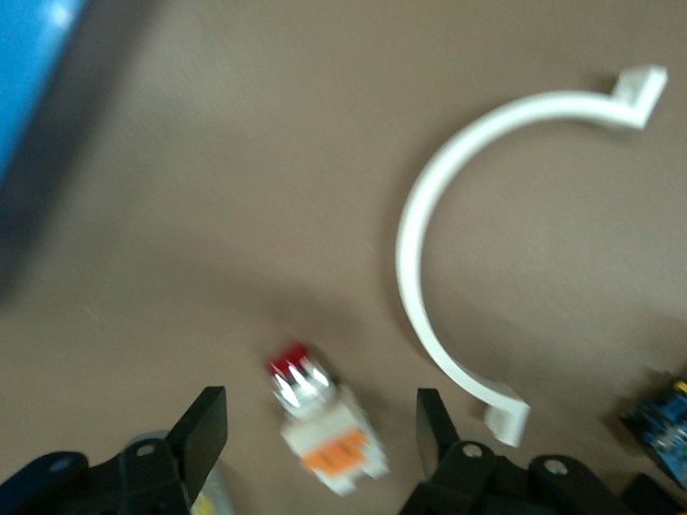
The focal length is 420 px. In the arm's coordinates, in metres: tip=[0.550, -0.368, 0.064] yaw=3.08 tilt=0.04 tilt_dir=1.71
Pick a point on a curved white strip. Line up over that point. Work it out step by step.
Curved white strip: at (409, 259)
Spot straight below the gripper: (326, 369)
Offset right in the image: about 0.044 m
Offset up in the image: about 0.058 m
Image right, in the arm's axes = (cos(yaw), sin(yaw)) = (cos(3.08), sin(3.08)) = (-0.998, 0.062)
Image up, in the arm's axes = (-sin(yaw), cos(yaw)) = (-0.062, -0.998)
Move = offset right * image right + offset up * image up = 0.044 * (-0.998, 0.062) + 0.058 * (-0.062, -0.998) = (-0.048, -0.055) m
Target = tip + move = (0.550, -0.368) + (-0.048, -0.055) = (0.502, -0.423) m
Distance to move = sqrt((-0.048)^2 + (-0.055)^2) = 0.073 m
Lined up before moving (within 0.02 m)? 0.073 >= 0.02, so no
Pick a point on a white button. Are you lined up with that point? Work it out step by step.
White button: at (322, 428)
Spot straight below the gripper: (326, 369)
Offset right in the image: about -0.001 m
Offset up in the image: about -0.026 m
Image right, in the arm's axes = (cos(yaw), sin(yaw)) = (cos(3.08), sin(3.08)) = (-0.998, 0.062)
Image up, in the arm's axes = (-sin(yaw), cos(yaw)) = (-0.062, -0.998)
Move = offset right * image right + offset up * image up = -0.001 * (-0.998, 0.062) + (-0.026) * (-0.062, -0.998) = (0.003, 0.026) m
Target = tip + move = (0.550, -0.368) + (0.003, 0.026) = (0.553, -0.342) m
Distance to move = sqrt(0.003^2 + 0.026^2) = 0.026 m
Lined up (within 0.02 m)? 0.026 >= 0.02, so no
